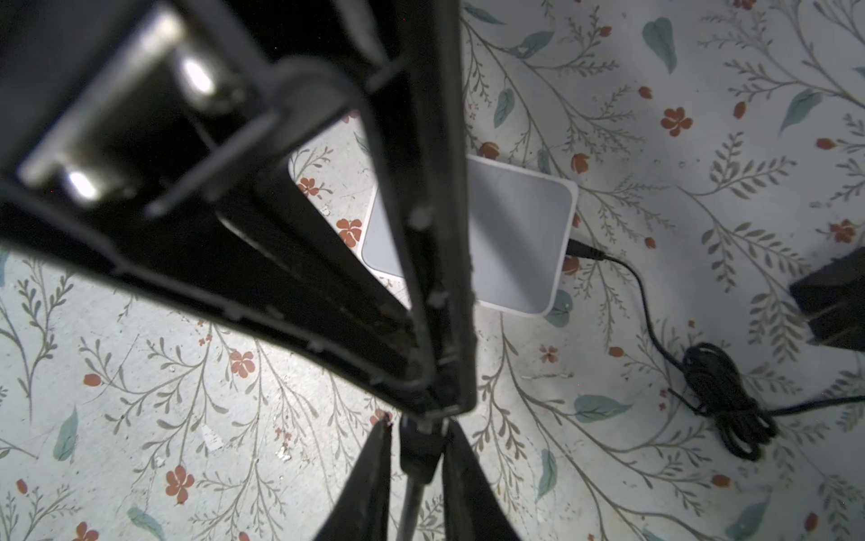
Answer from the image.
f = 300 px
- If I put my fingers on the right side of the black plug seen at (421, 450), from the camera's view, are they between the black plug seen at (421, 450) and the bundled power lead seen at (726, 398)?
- Yes
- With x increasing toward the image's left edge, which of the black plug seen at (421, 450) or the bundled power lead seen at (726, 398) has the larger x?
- The black plug
